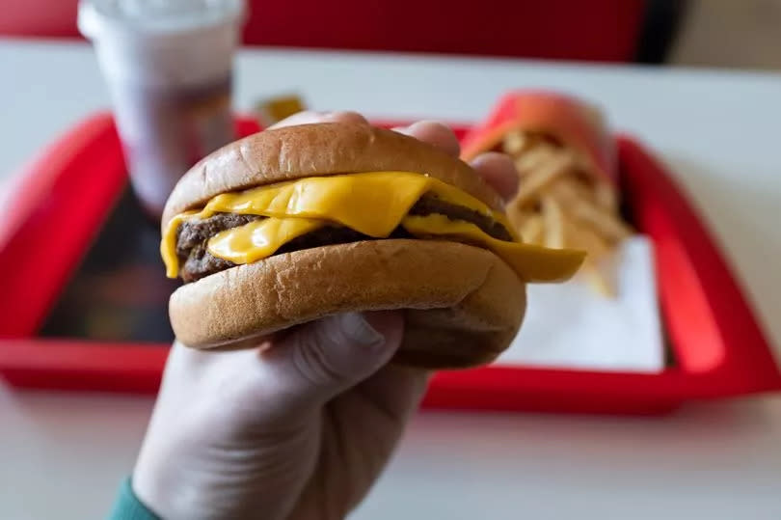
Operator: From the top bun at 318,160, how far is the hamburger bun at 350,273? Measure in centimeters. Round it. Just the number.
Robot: 3
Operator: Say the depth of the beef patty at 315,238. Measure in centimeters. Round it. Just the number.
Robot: 31
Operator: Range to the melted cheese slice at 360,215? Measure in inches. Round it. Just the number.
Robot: 12
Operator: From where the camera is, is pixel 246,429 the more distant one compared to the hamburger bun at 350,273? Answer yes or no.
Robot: yes
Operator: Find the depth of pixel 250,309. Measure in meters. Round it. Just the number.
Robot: 0.30
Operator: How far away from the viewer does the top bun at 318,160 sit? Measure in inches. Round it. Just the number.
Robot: 12
